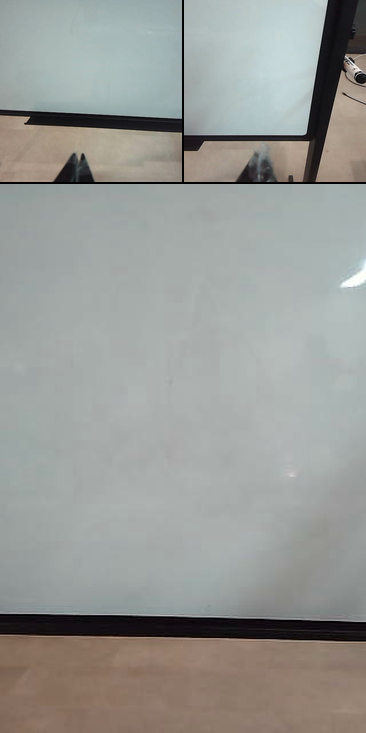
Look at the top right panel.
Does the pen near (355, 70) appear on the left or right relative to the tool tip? My answer: right.
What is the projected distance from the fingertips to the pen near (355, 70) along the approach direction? I'd say 17.3 cm.
